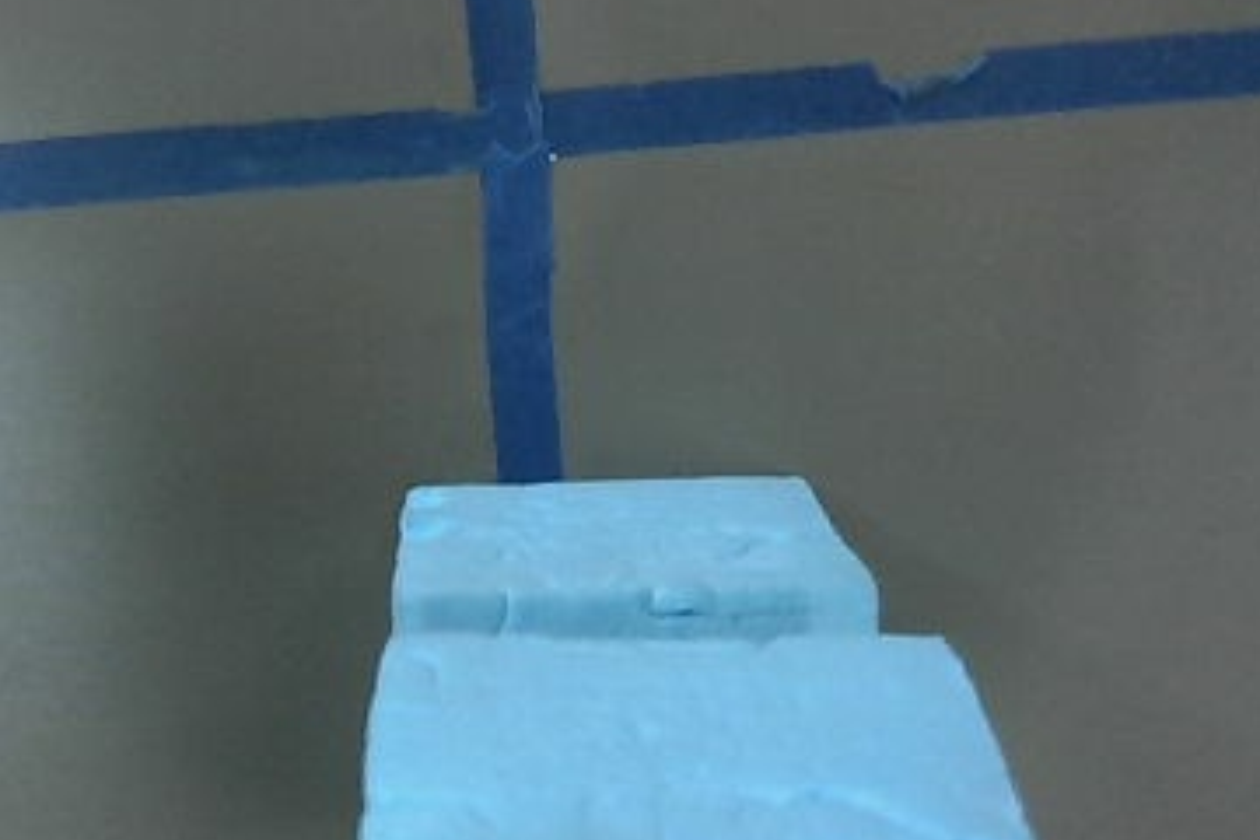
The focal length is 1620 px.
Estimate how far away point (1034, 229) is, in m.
0.24
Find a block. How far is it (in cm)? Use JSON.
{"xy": [579, 558], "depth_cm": 21.1}
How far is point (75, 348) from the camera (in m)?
0.24
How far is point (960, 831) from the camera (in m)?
0.14
